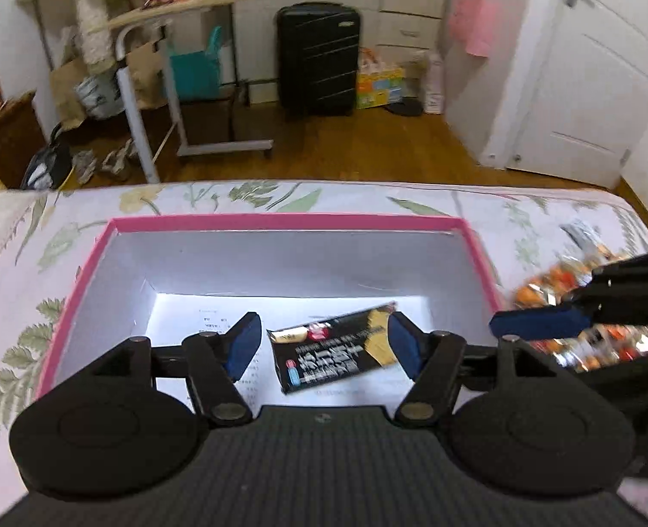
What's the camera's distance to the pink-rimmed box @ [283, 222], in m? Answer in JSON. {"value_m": 0.229}
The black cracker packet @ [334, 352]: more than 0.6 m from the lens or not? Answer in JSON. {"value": false}
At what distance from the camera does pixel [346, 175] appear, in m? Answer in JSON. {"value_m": 1.138}
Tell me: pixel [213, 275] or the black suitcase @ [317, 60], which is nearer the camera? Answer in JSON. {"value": "pixel [213, 275]"}
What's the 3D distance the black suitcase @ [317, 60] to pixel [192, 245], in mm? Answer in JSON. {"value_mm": 1254}
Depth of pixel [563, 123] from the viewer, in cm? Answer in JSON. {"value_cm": 101.0}
